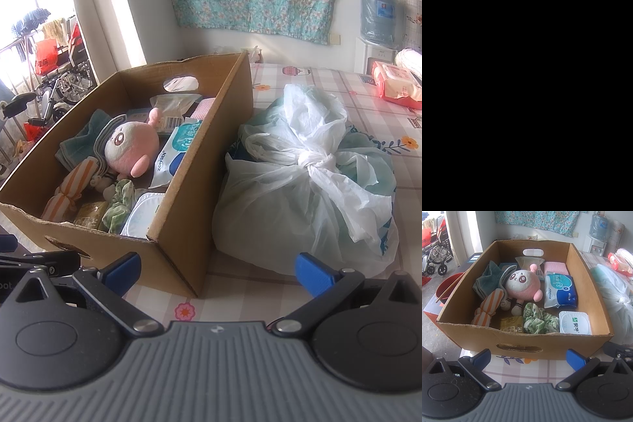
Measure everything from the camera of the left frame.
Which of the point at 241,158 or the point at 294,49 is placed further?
the point at 294,49

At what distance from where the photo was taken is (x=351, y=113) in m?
0.455

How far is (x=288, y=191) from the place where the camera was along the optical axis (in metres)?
0.233

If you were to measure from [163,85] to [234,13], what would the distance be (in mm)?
1484

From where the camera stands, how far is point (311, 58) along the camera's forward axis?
145.5 cm

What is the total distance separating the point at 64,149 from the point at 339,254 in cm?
43.0

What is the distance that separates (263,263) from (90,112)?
433 millimetres

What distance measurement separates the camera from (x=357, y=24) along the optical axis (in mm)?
1079

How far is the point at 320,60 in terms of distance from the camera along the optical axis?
4.754 feet

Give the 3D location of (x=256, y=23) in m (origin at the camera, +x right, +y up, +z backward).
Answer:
(0.325, 1.369, -1.355)

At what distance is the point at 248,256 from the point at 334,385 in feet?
0.704

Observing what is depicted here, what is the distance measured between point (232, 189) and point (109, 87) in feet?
1.384

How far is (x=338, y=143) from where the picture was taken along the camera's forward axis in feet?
0.720

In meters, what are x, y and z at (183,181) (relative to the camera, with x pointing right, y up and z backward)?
(-0.022, 0.023, -0.187)

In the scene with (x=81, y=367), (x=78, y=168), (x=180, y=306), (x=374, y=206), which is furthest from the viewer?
(x=78, y=168)

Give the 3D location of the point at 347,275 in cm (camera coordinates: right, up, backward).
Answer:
(5.4, -2.6, -8.4)

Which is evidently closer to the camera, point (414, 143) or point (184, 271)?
point (184, 271)

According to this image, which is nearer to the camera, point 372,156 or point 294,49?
point 372,156

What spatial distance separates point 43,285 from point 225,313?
0.693 ft

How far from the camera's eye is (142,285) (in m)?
0.274

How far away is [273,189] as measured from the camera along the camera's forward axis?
8.90 inches

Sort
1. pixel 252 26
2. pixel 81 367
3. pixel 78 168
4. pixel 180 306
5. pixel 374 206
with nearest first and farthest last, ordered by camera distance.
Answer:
1. pixel 81 367
2. pixel 374 206
3. pixel 180 306
4. pixel 78 168
5. pixel 252 26

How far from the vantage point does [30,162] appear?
12.21 inches
